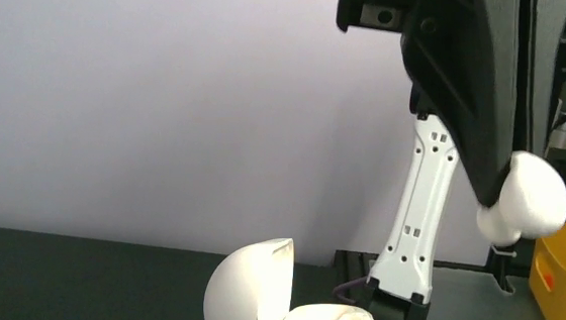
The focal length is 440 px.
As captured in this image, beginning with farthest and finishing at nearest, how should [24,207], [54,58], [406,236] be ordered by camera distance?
[24,207] → [54,58] → [406,236]

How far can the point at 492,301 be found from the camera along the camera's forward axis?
2.304 feet

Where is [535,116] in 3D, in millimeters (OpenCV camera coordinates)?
(69, -12, 114)

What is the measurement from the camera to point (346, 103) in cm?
71.7

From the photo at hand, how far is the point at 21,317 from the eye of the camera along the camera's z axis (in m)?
0.601

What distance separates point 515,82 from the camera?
11.7cm

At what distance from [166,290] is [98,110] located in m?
0.318

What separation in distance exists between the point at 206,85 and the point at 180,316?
353mm

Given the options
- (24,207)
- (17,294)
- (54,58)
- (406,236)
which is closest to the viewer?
(406,236)

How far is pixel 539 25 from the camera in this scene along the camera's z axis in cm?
11.6

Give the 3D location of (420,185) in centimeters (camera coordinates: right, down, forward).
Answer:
(14.5, 2.6, 45.0)

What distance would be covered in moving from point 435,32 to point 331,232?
0.668 m

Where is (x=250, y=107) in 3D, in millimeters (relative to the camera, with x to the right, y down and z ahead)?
(-52, -87, 734)

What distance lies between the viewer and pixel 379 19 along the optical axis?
0.178 m

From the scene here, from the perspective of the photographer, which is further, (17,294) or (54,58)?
(54,58)

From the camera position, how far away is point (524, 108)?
11.5 cm

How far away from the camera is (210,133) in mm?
755

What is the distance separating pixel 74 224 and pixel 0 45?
0.324 meters

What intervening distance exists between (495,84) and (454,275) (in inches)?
29.06

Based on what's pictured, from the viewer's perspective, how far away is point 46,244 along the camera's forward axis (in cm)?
76.4

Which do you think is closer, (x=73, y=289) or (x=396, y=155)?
(x=73, y=289)

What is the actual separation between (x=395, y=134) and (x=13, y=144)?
65.4 cm
